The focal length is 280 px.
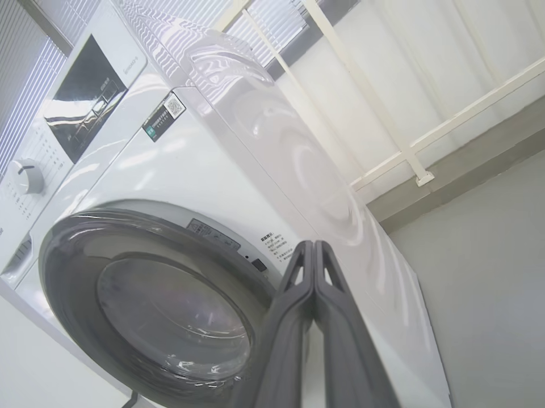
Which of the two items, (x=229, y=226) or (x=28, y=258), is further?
(x=28, y=258)

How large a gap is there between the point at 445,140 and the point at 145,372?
1.35 m

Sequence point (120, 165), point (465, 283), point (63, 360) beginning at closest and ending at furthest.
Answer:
point (120, 165)
point (465, 283)
point (63, 360)

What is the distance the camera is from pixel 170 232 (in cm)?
37.4

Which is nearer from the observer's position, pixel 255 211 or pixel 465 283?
pixel 255 211

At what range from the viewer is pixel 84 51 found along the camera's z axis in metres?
0.38

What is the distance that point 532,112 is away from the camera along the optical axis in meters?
0.98

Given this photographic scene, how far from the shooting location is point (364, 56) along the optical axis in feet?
3.67

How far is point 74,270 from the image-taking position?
1.590ft

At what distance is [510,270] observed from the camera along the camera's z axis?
615mm

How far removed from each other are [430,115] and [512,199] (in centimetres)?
48.8

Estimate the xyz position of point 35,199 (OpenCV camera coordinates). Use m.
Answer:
(-0.396, -0.006, 0.504)

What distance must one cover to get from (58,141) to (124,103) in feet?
0.48

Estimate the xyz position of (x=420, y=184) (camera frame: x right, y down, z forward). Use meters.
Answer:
(0.648, -0.089, 1.169)

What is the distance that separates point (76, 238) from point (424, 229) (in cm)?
106.7

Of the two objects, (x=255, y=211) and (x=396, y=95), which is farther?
(x=396, y=95)

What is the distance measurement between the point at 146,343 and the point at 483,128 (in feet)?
4.73

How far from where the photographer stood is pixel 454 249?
828 millimetres

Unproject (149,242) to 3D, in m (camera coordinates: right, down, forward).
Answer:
(-0.166, 0.053, 0.395)

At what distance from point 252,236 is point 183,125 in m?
0.16

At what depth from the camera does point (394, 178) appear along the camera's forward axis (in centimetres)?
128.2

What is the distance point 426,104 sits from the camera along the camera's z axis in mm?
1110

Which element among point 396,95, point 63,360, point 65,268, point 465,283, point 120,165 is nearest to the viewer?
point 120,165
